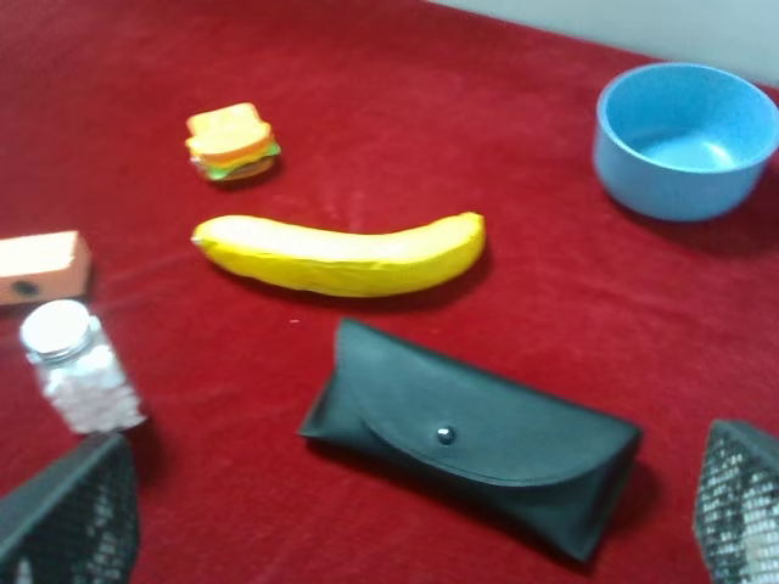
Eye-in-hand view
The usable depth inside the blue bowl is 5.3 cm.
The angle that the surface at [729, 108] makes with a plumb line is 4 degrees.
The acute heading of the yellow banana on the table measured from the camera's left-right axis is 1 degree.
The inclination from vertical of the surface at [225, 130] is 89 degrees.
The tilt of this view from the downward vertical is 39 degrees.
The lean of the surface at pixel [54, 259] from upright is 85 degrees.
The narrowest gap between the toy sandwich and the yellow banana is 6.3 cm.
